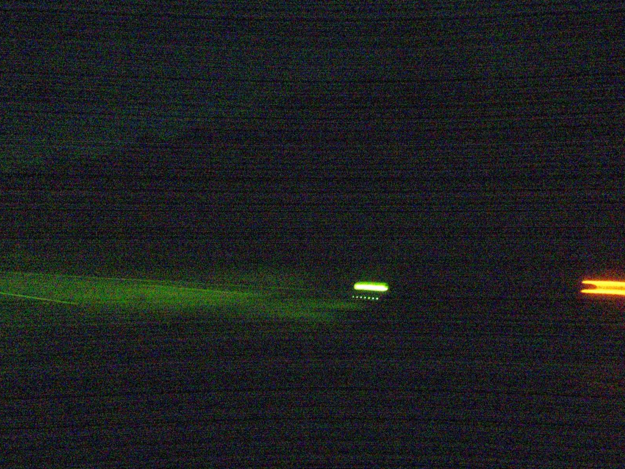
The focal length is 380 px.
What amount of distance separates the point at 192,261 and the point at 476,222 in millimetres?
14880

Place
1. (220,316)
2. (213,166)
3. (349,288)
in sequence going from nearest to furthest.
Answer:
(220,316) → (349,288) → (213,166)

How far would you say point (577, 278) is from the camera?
5.68 metres

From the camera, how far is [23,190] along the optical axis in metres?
55.7

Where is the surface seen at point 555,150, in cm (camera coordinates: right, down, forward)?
(1172, -391, 1797)

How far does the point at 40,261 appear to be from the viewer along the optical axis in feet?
96.3

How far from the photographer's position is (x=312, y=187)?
24317 millimetres

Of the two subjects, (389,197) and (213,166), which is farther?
(213,166)

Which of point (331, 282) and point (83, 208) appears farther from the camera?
point (83, 208)

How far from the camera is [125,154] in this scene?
38904 millimetres

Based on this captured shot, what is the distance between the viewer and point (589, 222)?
15428 mm

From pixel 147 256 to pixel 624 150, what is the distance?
25884mm

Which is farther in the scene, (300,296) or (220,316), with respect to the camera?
(300,296)

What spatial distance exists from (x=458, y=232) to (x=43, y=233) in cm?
4230

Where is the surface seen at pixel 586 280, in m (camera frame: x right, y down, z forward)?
(4.23, 0.69, 5.68)

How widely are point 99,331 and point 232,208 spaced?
21701mm

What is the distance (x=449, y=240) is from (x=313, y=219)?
7784mm

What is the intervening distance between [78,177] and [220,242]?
29277 millimetres

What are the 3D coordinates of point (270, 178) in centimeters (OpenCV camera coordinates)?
(-309, -392, 2845)

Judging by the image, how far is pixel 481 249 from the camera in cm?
1627

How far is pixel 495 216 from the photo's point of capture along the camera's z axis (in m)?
18.2

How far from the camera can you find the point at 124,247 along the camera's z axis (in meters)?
28.5

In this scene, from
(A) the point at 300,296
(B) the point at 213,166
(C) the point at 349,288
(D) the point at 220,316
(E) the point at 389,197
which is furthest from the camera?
(B) the point at 213,166
